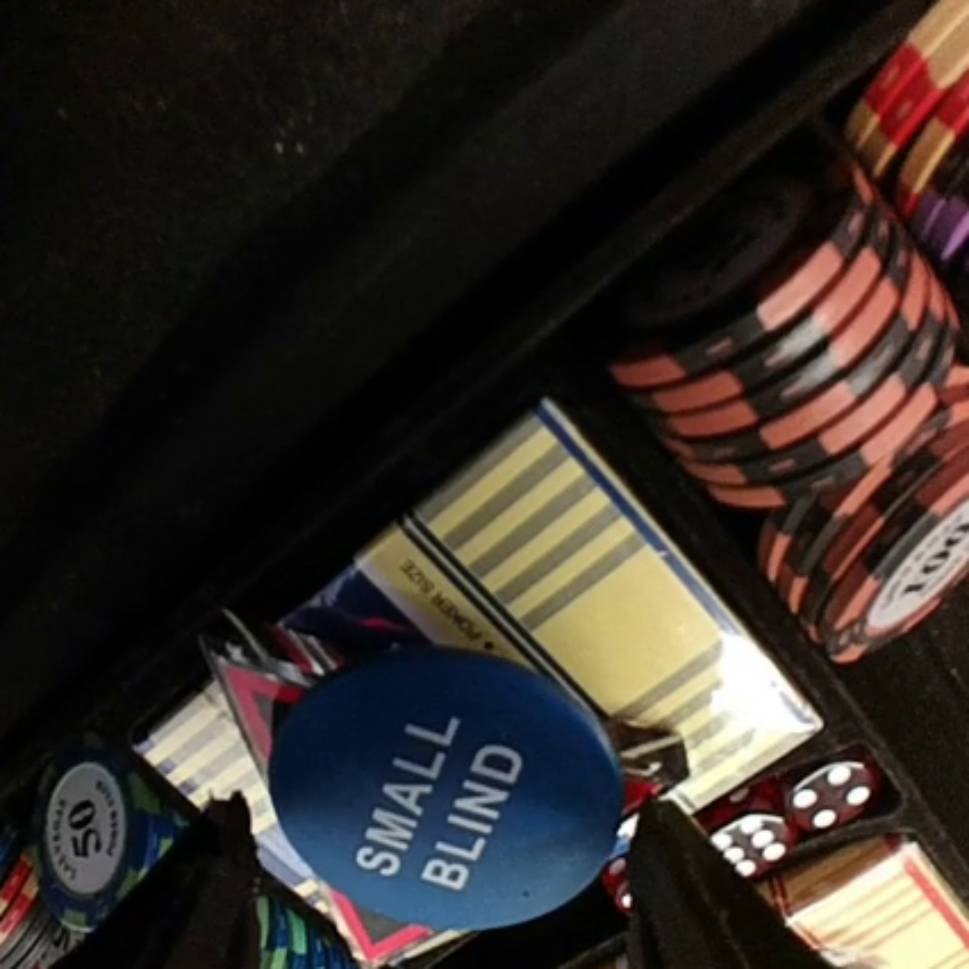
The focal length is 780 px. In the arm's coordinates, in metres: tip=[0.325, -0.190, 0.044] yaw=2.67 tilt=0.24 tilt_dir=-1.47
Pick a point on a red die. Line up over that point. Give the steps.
Red die: at (835, 792)
Going straight down, the gripper lands at: (445, 832)
Offset right in the image ≈ 0.062 m
Offset up in the image ≈ -0.009 m (measured in the arm's xy plane; from this camera angle, the point appears above the landing spot)
Image right, in the arm's axes = (cos(yaw), sin(yaw)) = (cos(2.67), sin(2.67)) = (-0.891, 0.454)
Image up, in the arm's axes = (-sin(yaw), cos(yaw)) = (-0.454, -0.891)
Move = offset right × image right + offset up × image up = 0.062 × (-0.891, 0.454) + (-0.009) × (-0.454, -0.891) = (-0.051, 0.036) m
Goal = tip + move = (0.325, -0.190) + (-0.051, 0.036) = (0.274, -0.154) m
Length of the move = √((-0.051)² + 0.036²) = 0.062 m
Lined up before the move (within 0.02 m)? 0.062 ≥ 0.02, so no
